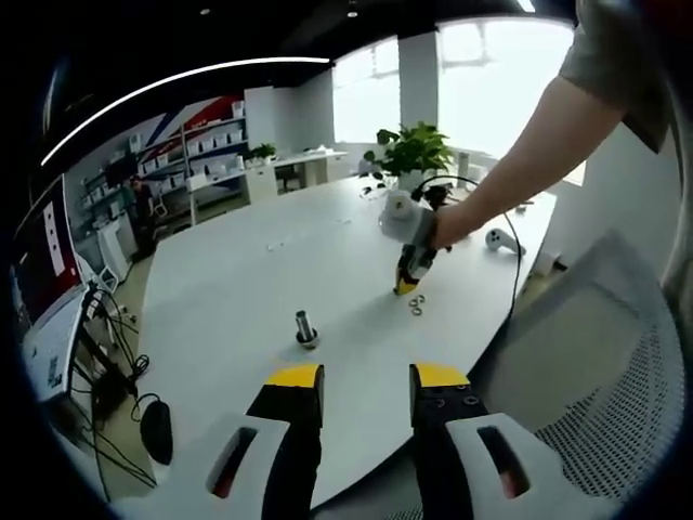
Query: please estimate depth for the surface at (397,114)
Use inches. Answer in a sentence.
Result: The surface at (397,114) appears at a camera distance of 115.9 inches.
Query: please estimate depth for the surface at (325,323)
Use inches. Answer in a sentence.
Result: The surface at (325,323) appears at a camera distance of 15.3 inches.
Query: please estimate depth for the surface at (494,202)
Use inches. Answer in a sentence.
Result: The surface at (494,202) appears at a camera distance of 10.5 inches.
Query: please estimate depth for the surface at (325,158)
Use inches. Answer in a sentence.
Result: The surface at (325,158) appears at a camera distance of 118.0 inches.
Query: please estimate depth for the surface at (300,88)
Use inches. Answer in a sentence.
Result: The surface at (300,88) appears at a camera distance of 169.6 inches.
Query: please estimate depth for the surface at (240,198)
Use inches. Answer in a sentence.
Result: The surface at (240,198) appears at a camera distance of 164.5 inches.
